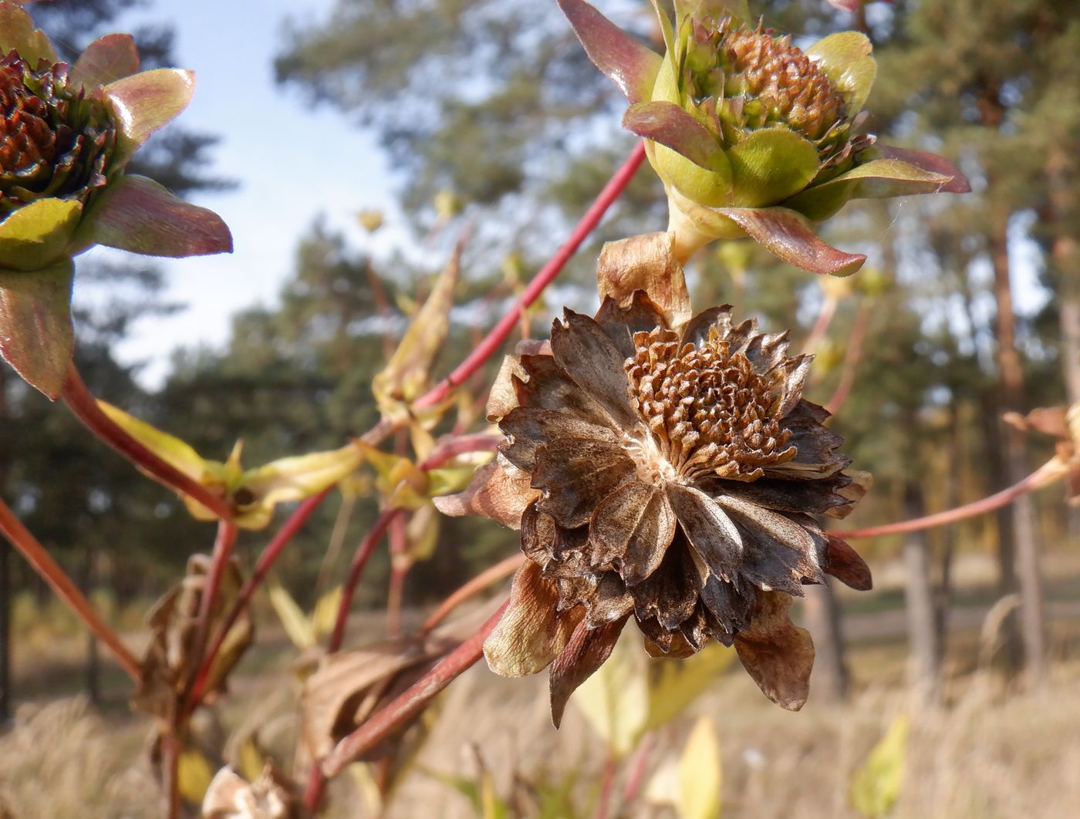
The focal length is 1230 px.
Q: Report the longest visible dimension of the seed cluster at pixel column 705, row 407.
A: 1.5 cm.
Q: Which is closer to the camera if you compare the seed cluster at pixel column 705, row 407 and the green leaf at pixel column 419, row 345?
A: The seed cluster.
